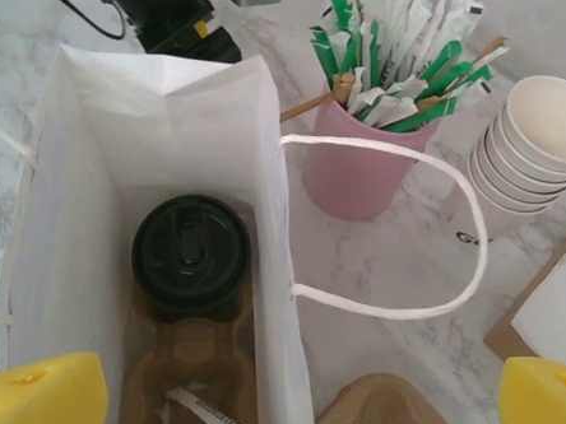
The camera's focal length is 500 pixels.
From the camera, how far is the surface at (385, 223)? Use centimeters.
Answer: 54.3 centimeters
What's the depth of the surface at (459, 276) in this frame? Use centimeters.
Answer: 52.3 centimeters
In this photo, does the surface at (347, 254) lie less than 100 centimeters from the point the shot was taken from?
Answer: yes
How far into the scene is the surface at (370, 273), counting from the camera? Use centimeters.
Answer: 51.6 centimeters
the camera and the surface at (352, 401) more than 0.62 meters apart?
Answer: no
